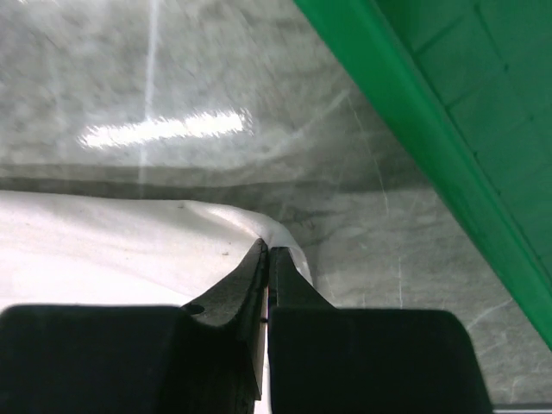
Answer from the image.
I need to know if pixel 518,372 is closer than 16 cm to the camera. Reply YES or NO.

NO

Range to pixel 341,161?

16.3 cm or so.

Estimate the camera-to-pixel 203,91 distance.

Maybe 14.8 cm.

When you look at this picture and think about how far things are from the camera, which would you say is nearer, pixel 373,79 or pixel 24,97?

The nearer one is pixel 373,79.

